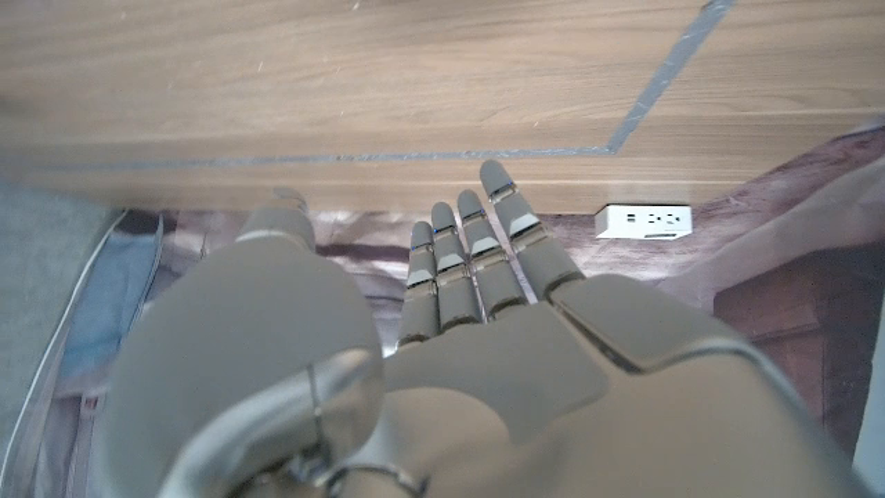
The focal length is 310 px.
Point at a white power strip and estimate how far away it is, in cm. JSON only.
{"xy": [643, 219], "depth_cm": 55.4}
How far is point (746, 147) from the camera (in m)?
0.360
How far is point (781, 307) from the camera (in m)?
0.507
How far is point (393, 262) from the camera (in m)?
0.693
